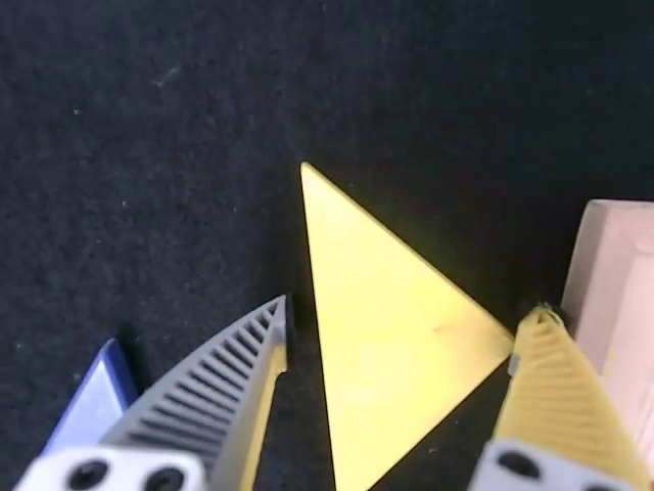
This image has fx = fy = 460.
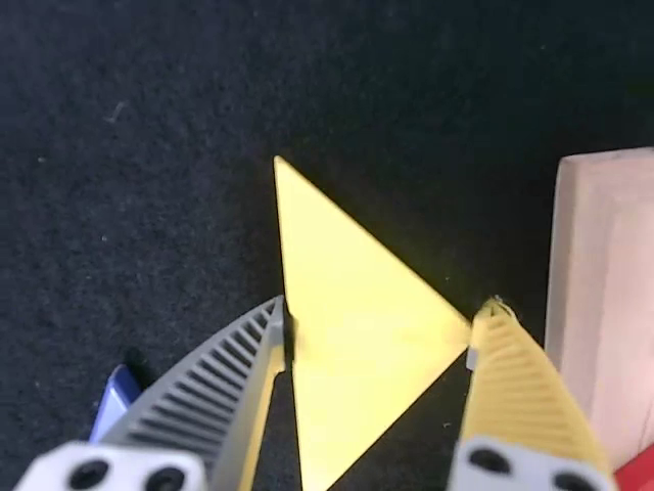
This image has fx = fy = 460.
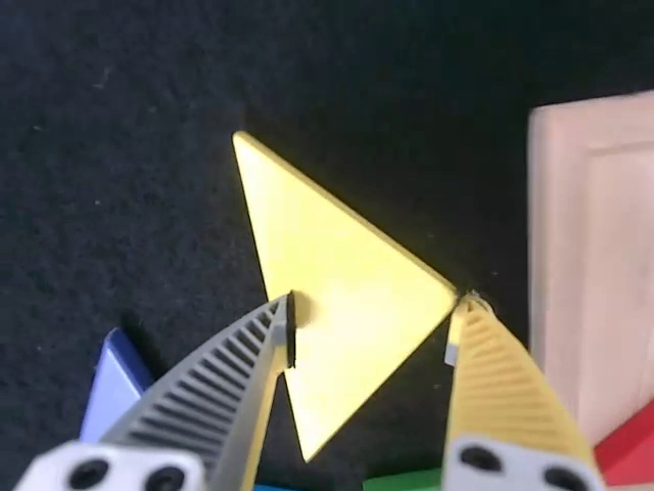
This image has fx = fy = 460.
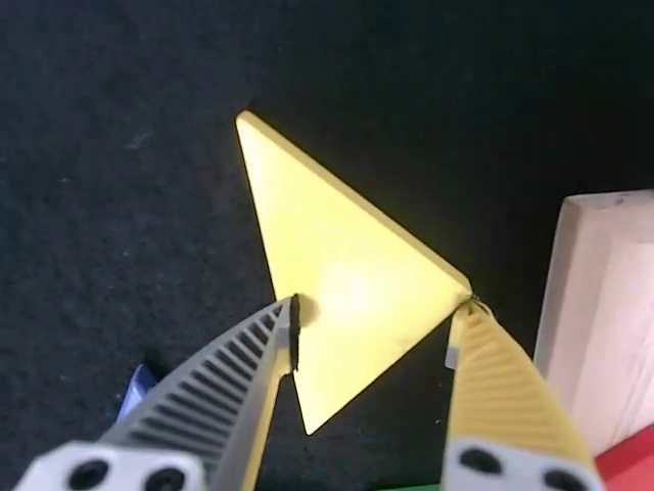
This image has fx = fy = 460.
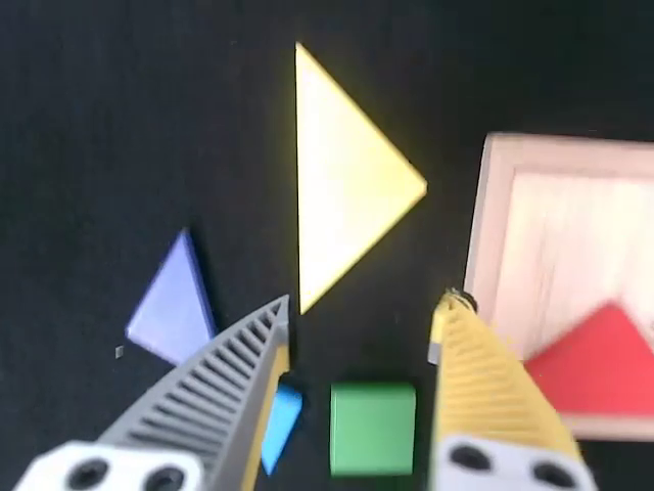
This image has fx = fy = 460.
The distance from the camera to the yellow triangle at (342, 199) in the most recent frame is 18.0 cm.
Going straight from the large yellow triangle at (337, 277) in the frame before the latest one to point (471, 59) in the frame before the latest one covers 5.5 cm.
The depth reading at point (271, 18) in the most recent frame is 17.0 cm.
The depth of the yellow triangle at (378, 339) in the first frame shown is 11.5 cm.
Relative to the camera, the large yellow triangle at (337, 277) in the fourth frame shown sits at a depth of 11.2 cm.
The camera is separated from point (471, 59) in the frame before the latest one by 9.2 cm.
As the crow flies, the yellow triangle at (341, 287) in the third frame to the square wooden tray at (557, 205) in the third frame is 5.3 cm.
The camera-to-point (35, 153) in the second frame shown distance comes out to 10.4 cm.
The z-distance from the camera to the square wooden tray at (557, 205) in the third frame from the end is 10.5 cm.
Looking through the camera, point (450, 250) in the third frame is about 11.9 cm away.
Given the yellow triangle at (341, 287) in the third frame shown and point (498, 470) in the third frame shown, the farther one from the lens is the yellow triangle at (341, 287) in the third frame shown.
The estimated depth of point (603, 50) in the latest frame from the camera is 16.8 cm.
